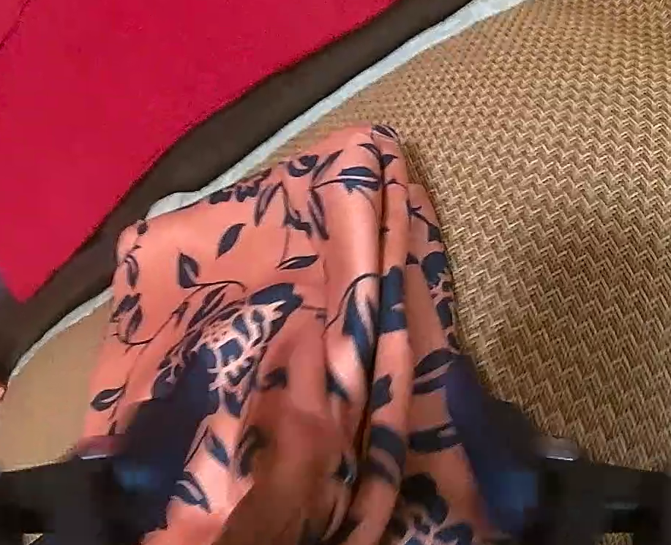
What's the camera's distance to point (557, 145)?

Its depth is about 8.6 in.

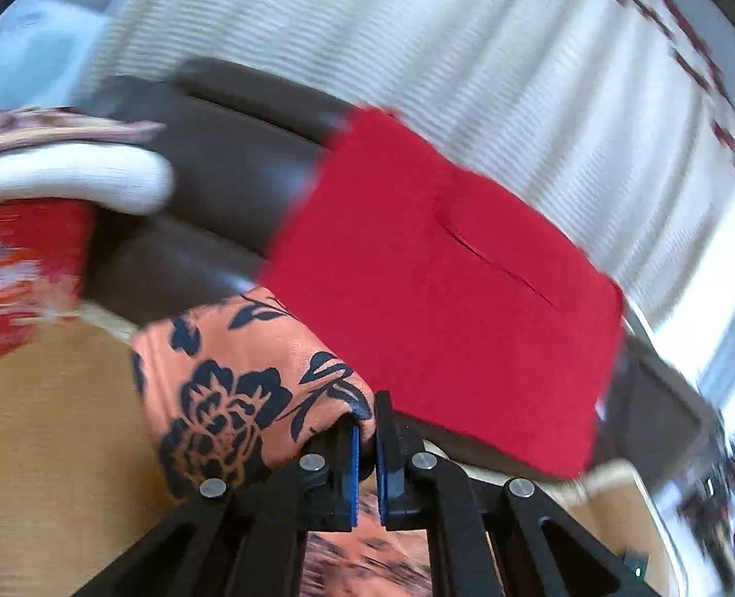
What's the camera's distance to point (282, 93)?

Its depth is about 22.3 in.

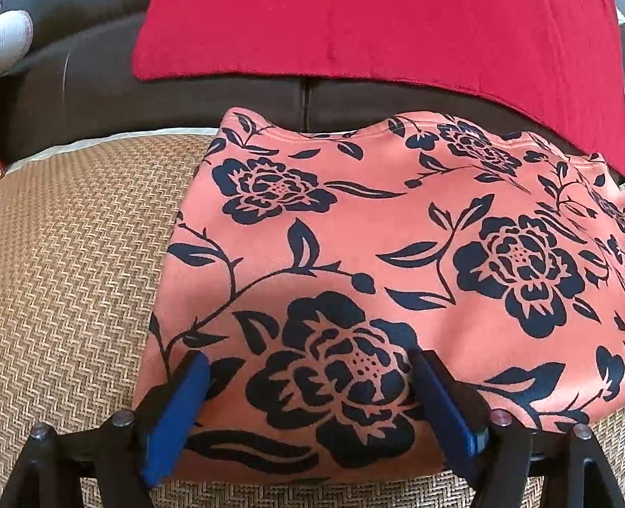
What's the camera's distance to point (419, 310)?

Its depth is about 5.9 in.

